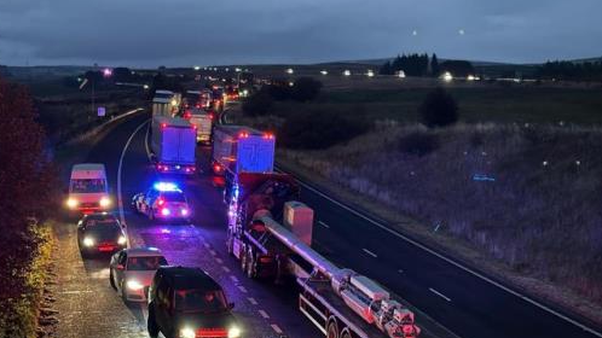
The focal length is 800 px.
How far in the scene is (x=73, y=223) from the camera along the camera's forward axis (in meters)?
37.8

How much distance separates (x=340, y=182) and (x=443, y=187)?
289 inches

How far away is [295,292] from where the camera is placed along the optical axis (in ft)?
84.7

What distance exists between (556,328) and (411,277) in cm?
693

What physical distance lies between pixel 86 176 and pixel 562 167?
104 ft

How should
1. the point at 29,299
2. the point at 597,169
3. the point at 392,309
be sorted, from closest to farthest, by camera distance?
the point at 392,309 → the point at 29,299 → the point at 597,169

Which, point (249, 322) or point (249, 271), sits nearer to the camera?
point (249, 322)

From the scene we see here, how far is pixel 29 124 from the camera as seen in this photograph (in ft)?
85.9

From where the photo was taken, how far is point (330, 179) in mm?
58521

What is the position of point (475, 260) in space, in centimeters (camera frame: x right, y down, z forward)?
(719, 376, 3269)

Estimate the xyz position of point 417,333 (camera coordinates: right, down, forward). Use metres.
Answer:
(2.21, 3.13, 15.08)

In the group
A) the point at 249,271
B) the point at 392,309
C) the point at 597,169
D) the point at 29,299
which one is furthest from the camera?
the point at 597,169

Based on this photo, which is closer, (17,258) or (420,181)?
(17,258)

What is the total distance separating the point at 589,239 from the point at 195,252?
701 inches

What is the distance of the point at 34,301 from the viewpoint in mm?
20546

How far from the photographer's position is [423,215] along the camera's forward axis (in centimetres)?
4440

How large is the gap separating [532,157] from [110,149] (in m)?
36.0

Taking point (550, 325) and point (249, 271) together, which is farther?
point (249, 271)

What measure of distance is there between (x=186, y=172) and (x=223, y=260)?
24071 mm

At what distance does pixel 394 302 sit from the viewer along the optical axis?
621 inches

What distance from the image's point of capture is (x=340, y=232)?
37.9m

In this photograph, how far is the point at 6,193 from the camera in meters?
16.1

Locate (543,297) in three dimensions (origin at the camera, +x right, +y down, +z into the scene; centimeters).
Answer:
(819, 435, 2676)
